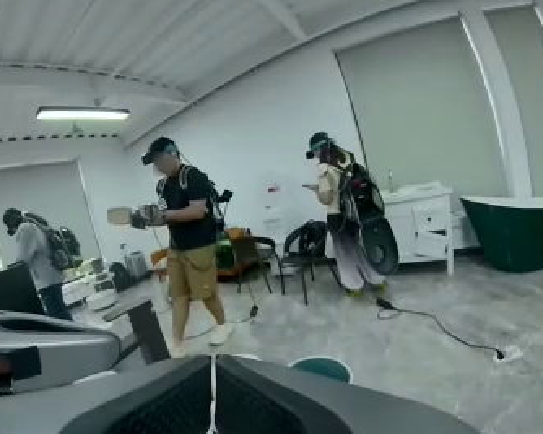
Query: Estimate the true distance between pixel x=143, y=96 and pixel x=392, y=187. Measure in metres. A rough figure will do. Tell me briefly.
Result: Just about 3.0 m.
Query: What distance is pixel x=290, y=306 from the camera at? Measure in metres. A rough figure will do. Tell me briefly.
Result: Looks like 2.2 m.
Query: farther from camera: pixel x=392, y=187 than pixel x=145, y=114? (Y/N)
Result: N.
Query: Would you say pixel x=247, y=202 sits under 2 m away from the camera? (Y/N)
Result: N.
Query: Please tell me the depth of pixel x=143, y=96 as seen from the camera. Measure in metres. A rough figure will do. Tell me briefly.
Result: 2.6 m from the camera.
